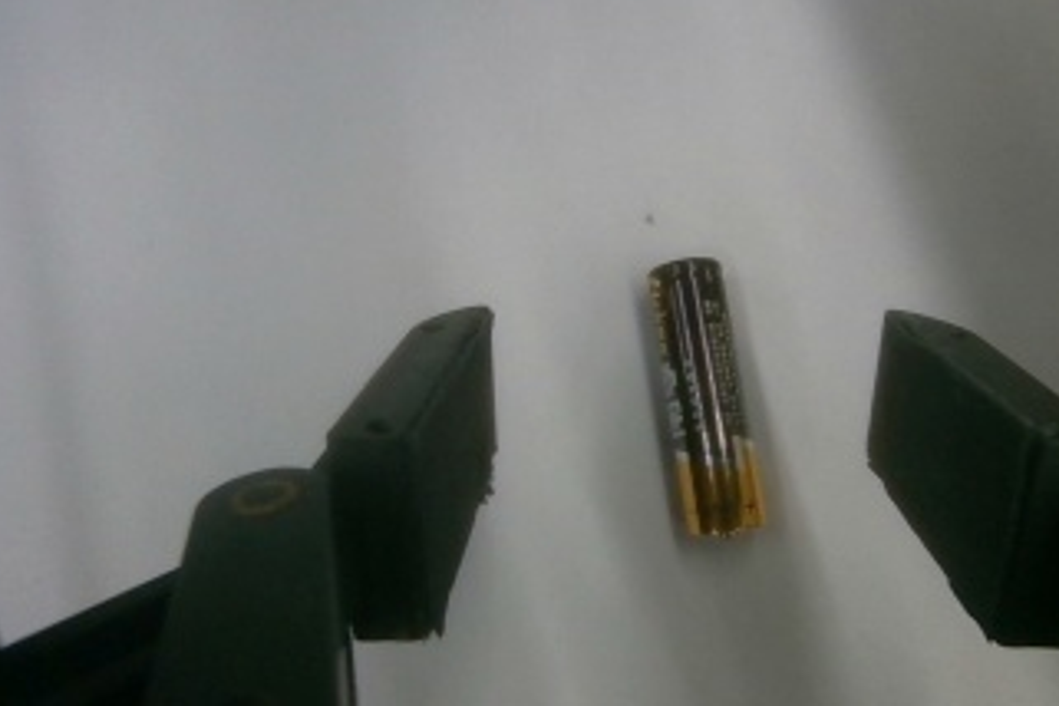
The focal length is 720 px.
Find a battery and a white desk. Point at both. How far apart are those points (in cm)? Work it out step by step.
Battery: at (704, 397), depth ~ 12.4 cm
White desk: at (169, 113), depth ~ 14.6 cm
Offset in the image plane ~ 12.0 cm
Depth offset = 14.6 - 12.4 = 2.2 cm
Distance = sqrt(offset in the image plane**2 + depth offset**2) = sqrt(12.0**2 + 2.2**2) = 12.2 cm
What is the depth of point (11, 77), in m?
0.15
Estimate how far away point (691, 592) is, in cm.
12.9
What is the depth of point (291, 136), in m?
0.15
